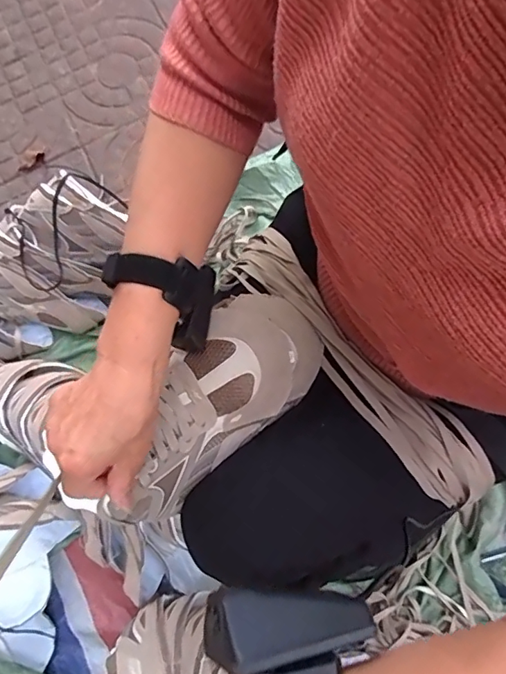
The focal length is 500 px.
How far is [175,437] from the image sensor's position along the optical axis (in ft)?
1.369

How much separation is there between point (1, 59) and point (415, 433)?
1119mm

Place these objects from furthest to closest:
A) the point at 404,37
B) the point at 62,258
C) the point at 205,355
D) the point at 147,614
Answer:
the point at 62,258
the point at 147,614
the point at 205,355
the point at 404,37

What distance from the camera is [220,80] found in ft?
1.116

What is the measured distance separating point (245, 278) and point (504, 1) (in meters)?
0.330

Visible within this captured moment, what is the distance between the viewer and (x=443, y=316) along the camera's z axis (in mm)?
250

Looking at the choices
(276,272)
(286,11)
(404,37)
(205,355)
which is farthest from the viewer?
(276,272)

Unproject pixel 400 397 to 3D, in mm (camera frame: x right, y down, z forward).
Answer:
(125, 53, 421)

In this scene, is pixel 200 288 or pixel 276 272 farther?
pixel 276 272

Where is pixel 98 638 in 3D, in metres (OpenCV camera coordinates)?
(-0.238, 0.465, 0.727)

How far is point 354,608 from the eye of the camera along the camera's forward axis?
208 mm

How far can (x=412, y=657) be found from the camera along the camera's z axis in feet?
0.699

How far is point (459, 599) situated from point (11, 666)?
0.656 m

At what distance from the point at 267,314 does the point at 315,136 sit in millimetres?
194

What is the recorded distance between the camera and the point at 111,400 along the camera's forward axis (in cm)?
35.0

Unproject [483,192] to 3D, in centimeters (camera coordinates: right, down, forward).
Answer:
(9.3, -5.7, 20.9)

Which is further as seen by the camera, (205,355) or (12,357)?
(12,357)

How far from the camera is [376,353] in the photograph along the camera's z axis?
0.423m

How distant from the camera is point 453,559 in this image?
2.316 feet

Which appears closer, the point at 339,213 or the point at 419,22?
the point at 419,22

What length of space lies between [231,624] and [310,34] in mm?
263

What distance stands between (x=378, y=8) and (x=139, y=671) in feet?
2.205

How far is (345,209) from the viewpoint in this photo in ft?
0.904
